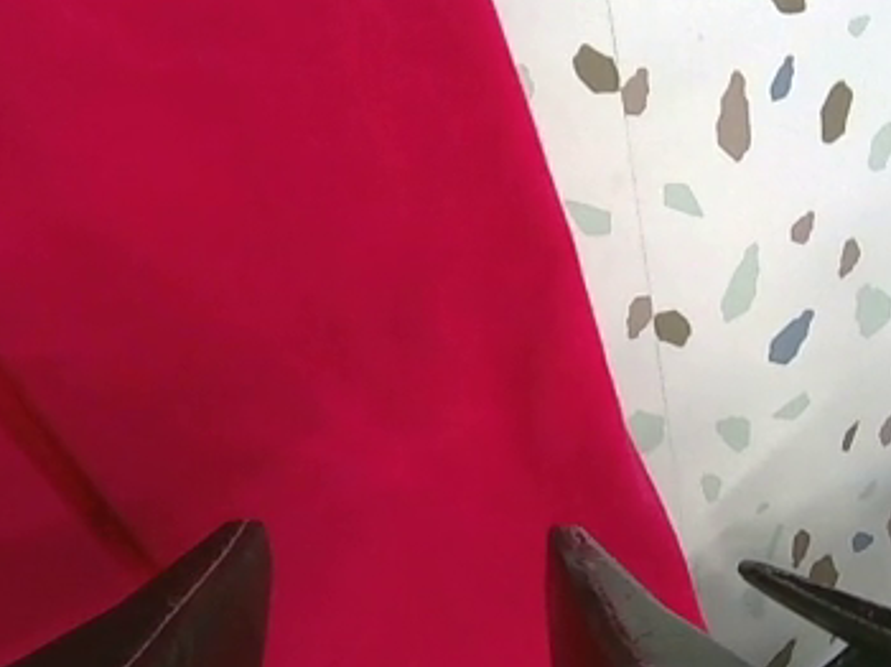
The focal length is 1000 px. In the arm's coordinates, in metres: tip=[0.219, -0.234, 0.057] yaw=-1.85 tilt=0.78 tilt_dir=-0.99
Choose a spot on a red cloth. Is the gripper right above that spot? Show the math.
Red cloth: at (141, 26)
Where the gripper would land: (281, 453)
Error right in the image ≈ -0.021 m
Error up in the image ≈ 0.074 m
Image right, in the arm's axes = (cos(yaw), sin(yaw)) = (cos(-1.85), sin(-1.85)) = (-0.276, -0.961)
Image up, in the arm's axes = (-sin(yaw), cos(yaw)) = (0.961, -0.276)
Move = error right × image right + error up × image up = -0.021 × (-0.276, -0.961) + 0.074 × (0.961, -0.276) = (0.077, 0.000) m
Goal = tip + move = (0.219, -0.234) + (0.077, 0.000) = (0.296, -0.234) m
Length of the move = √(0.077² + 0.000²) = 0.077 m
Lined up (within 0.02 m)? 0.077 ≥ 0.02, so no
